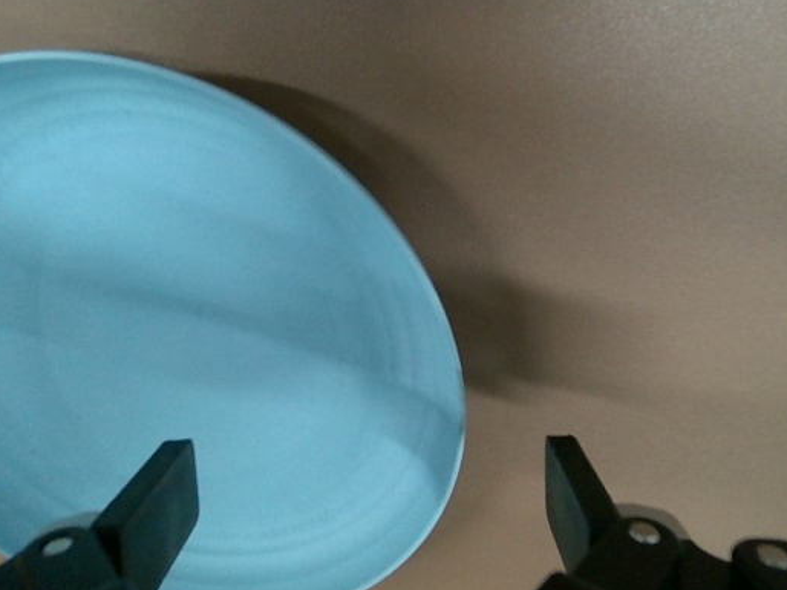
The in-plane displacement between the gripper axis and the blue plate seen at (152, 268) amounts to 7.0 centimetres to the left and 4.5 centimetres up.
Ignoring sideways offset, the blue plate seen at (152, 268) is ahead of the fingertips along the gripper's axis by 2.6 centimetres.
